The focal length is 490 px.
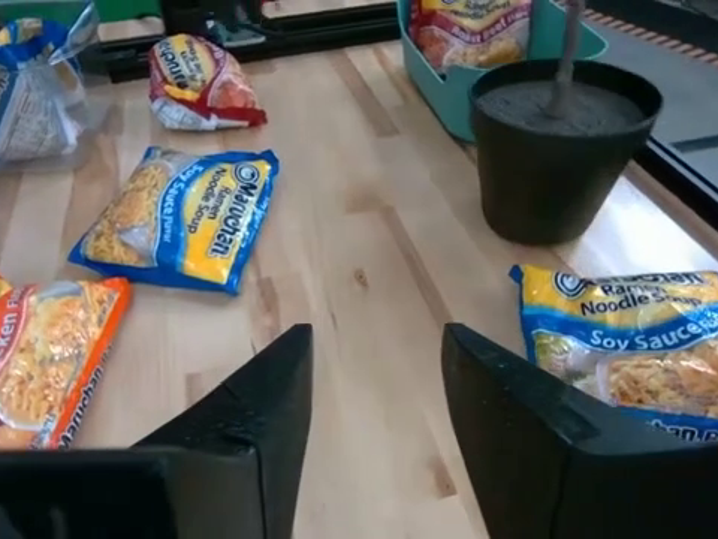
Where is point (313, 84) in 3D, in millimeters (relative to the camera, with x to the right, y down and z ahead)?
(-51, -206, 538)

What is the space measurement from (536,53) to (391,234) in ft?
0.925

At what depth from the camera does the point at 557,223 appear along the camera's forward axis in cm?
34.8

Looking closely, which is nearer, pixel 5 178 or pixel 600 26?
pixel 5 178

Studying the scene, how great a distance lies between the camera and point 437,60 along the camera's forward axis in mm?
516

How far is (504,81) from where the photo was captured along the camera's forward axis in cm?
35.8

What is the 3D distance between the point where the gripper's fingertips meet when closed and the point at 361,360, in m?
0.199

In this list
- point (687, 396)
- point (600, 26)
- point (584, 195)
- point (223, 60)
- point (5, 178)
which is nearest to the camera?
point (687, 396)

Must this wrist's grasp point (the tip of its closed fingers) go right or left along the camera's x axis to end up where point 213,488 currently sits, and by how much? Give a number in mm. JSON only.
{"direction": "left", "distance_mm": 20}

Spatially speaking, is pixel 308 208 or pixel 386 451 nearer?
pixel 386 451

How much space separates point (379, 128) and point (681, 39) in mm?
2822

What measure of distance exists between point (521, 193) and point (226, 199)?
0.706 ft

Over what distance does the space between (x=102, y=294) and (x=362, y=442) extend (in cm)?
18.9

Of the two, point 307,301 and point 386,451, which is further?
point 307,301

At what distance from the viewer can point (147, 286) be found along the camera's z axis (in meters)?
0.344

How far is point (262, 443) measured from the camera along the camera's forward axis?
6.1 centimetres

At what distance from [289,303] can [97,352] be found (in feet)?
0.402

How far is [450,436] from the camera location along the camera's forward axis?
0.271 m

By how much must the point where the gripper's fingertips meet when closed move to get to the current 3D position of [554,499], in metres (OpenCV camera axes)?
(0.018, 0.012, -0.047)

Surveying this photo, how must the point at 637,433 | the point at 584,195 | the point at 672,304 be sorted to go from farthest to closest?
the point at 584,195 → the point at 672,304 → the point at 637,433

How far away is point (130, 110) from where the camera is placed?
507 mm

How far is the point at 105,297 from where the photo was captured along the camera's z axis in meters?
0.308

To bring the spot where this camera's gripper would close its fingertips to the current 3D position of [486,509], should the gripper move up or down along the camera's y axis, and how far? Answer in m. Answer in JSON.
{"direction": "down", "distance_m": 0.024}

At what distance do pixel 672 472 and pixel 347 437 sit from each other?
242 millimetres

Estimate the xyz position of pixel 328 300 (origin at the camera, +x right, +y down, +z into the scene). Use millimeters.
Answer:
(-22, 21, 336)

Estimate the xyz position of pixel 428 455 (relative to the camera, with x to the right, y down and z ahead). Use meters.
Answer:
(0.037, 0.100, 0.264)

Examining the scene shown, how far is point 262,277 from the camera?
1.147ft
